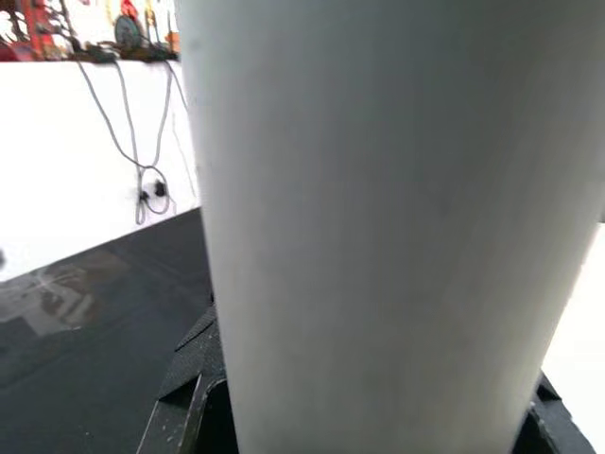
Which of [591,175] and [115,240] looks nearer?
[591,175]

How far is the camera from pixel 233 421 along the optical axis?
0.214 ft

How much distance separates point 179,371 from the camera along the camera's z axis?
6.8cm

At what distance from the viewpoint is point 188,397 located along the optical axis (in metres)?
0.064

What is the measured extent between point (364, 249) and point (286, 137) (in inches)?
0.62

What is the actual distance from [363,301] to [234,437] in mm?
38

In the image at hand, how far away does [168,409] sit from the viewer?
0.204ft

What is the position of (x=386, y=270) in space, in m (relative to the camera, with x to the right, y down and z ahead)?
(0.010, 0.006, 0.046)

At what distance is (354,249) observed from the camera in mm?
45

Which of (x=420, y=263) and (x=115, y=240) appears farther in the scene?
(x=115, y=240)

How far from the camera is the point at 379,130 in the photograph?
1.57 inches

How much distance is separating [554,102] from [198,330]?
0.232 ft

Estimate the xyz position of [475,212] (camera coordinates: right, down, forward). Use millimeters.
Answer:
(19, -1, 42)

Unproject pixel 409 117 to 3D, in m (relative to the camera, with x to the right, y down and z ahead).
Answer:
(0.011, -0.011, 0.039)

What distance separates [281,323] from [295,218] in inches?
0.63

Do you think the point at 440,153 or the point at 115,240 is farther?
the point at 115,240

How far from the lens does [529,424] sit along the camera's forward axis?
6.2cm

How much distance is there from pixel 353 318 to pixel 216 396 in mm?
31

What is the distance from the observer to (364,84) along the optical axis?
1.52 inches

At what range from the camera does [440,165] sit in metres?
0.041
